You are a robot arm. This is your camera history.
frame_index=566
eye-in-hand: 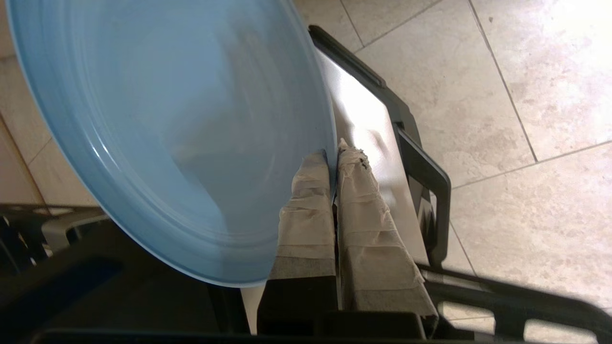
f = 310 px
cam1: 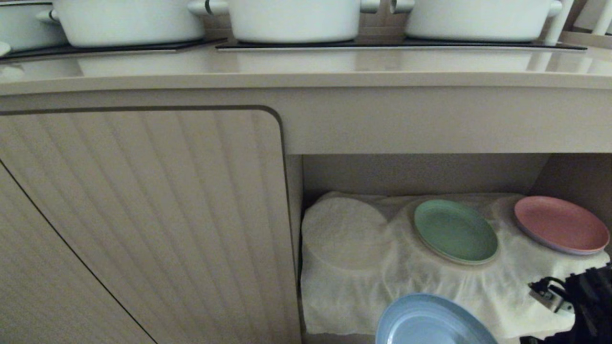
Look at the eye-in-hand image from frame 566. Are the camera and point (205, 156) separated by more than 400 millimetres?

nope

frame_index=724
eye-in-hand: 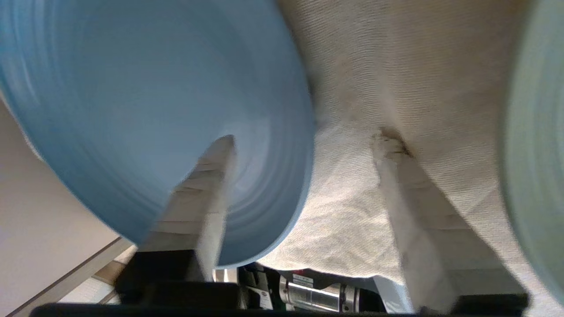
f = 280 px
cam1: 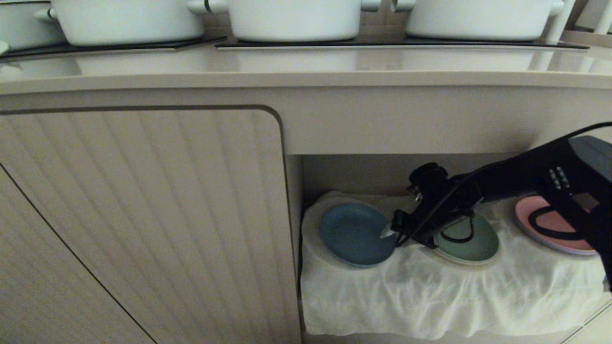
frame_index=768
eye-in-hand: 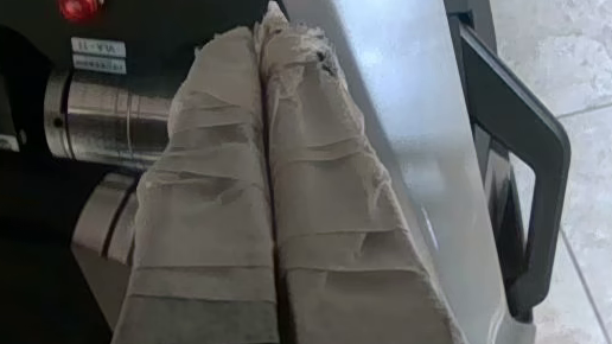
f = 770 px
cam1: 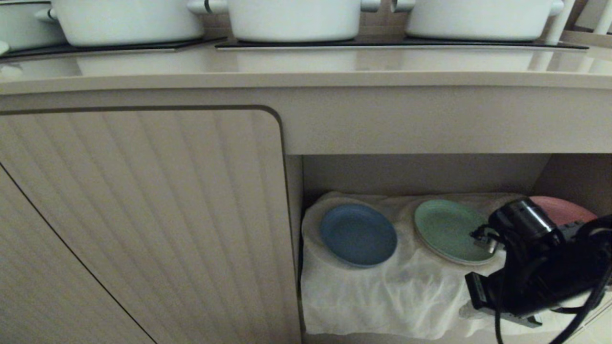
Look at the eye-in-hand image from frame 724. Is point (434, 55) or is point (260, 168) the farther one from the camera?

point (260, 168)

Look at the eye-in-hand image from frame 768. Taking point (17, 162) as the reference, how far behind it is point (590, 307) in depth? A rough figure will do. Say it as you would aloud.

three hundred sixty-six millimetres

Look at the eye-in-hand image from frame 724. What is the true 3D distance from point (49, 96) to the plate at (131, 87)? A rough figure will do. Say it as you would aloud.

fifty-three millimetres

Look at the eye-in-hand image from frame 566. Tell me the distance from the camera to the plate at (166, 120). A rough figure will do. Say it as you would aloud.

one hundred ninety-three millimetres

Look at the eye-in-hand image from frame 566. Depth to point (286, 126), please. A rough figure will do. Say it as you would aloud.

one hundred fifty-eight millimetres

